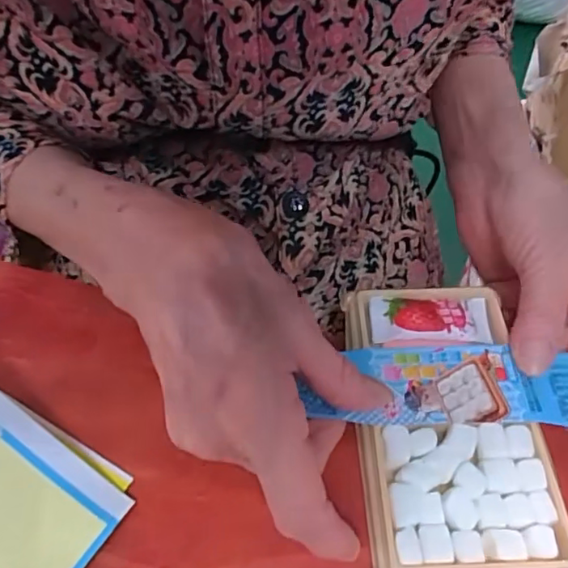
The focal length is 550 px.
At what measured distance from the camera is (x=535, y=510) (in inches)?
8.09

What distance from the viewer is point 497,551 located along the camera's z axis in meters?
0.199

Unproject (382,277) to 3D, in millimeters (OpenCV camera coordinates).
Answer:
(65, -4, 359)

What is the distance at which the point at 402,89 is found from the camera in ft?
0.952

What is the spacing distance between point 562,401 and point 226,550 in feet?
0.509

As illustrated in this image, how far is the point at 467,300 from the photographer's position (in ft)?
0.882

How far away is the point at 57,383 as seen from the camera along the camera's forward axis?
0.830 feet

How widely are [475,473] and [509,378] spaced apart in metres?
0.047

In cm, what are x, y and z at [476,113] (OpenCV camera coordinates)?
(10.4, -9.2, 29.2)

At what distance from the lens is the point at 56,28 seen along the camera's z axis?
0.743 ft

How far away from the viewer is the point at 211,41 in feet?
0.752

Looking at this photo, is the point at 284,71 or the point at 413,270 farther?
the point at 413,270

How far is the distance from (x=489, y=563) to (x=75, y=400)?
0.182 m

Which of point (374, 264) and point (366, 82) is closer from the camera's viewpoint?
point (366, 82)

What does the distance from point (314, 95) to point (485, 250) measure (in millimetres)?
119

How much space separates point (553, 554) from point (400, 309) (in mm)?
116

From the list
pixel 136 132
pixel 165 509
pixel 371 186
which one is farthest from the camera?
pixel 371 186

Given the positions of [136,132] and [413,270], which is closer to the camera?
[136,132]

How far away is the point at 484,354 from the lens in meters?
0.245

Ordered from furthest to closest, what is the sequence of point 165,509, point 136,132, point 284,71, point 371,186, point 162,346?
1. point 371,186
2. point 136,132
3. point 284,71
4. point 165,509
5. point 162,346

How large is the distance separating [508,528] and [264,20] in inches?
8.80

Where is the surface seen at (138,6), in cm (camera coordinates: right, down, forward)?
(-5.8, -11.2, 22.0)

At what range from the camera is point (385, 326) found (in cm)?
25.9
